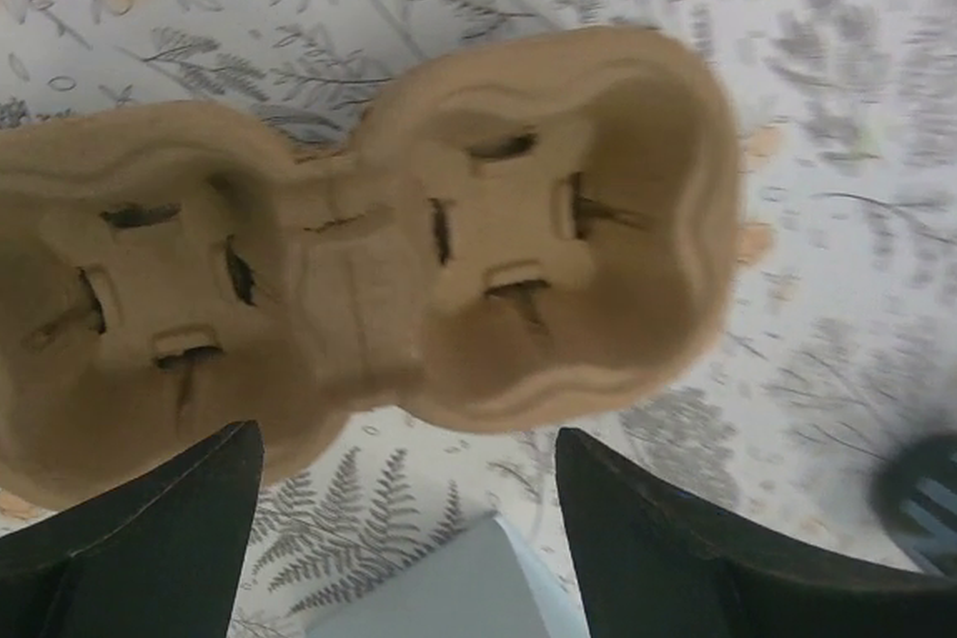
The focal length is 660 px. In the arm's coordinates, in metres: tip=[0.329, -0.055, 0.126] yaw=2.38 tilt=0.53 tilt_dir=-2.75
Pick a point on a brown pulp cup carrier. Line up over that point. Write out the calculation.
Brown pulp cup carrier: at (127, 282)
Where the gripper would land: (377, 379)
Error right in the picture ~ -0.069 m
Error up in the picture ~ 0.021 m
Picture right, in the arm's axes = (cos(yaw), sin(yaw)) = (cos(2.38), sin(2.38)) = (-0.724, 0.690)
Picture up, in the arm's axes = (-sin(yaw), cos(yaw)) = (-0.690, -0.724)
Move = error right * picture right + error up * picture up = -0.069 * (-0.724, 0.690) + 0.021 * (-0.690, -0.724) = (0.035, -0.063) m
Goal = tip + move = (0.329, -0.055) + (0.035, -0.063) = (0.364, -0.118) m
Length of the move = sqrt(0.035**2 + (-0.063)**2) = 0.072 m
Lined up before moving (within 0.02 m)? 0.072 >= 0.02, so no
